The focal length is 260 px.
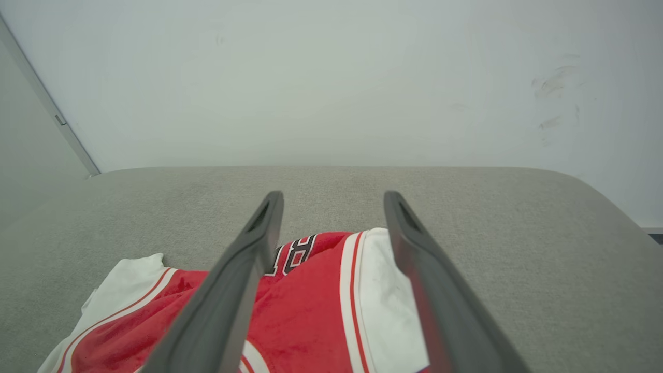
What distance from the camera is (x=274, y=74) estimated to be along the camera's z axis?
24.22 inches

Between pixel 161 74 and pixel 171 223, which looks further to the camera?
pixel 161 74

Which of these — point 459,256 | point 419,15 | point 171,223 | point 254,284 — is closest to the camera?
point 254,284

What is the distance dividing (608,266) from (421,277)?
1.169ft

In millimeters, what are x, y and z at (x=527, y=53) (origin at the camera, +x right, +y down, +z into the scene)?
(407, -268, 503)

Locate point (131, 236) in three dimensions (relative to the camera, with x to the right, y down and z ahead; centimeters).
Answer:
(-30.2, 8.1, 37.7)

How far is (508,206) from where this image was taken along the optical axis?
1.188 ft

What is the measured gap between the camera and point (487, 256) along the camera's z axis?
0.290 metres

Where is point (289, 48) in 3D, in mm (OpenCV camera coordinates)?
(-93, -310, 578)

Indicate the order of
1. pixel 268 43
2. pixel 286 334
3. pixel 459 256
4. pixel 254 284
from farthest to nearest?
pixel 268 43
pixel 459 256
pixel 286 334
pixel 254 284

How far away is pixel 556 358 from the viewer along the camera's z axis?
200 mm

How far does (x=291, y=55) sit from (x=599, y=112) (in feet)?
2.318

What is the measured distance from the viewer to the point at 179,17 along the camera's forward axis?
58.1cm

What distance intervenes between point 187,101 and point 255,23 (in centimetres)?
29.5

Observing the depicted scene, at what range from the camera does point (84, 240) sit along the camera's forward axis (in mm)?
383

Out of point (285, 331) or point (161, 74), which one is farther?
point (161, 74)

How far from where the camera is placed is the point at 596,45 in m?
0.471

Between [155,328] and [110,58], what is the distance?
30.77 inches

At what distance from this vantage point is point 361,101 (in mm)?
614

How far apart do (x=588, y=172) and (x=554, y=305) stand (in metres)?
0.585

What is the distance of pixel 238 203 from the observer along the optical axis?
1.384 feet

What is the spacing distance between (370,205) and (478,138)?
40.3 centimetres
